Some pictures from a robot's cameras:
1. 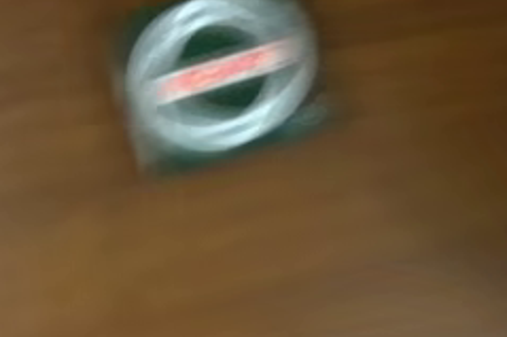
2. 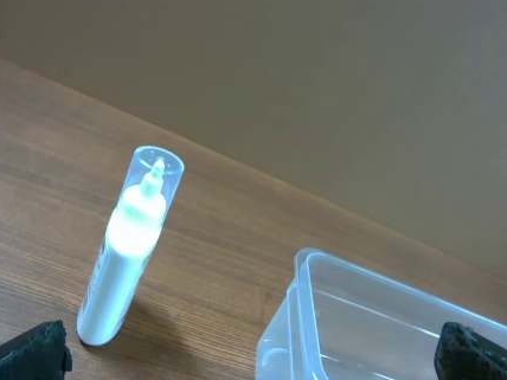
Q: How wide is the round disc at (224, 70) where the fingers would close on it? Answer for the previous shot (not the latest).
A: 5.7 centimeters
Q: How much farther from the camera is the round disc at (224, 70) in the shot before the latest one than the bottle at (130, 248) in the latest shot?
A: 4.0 centimeters
